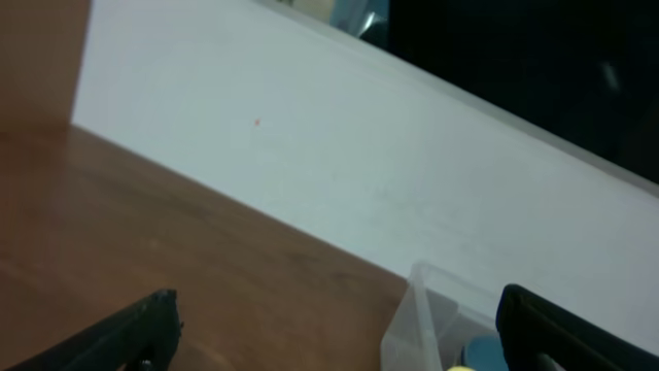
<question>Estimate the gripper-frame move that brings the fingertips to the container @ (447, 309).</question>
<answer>right: 163 millimeters, down: 290 millimeters, forward: 274 millimeters</answer>
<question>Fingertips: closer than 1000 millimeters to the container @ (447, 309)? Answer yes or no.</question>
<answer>yes</answer>
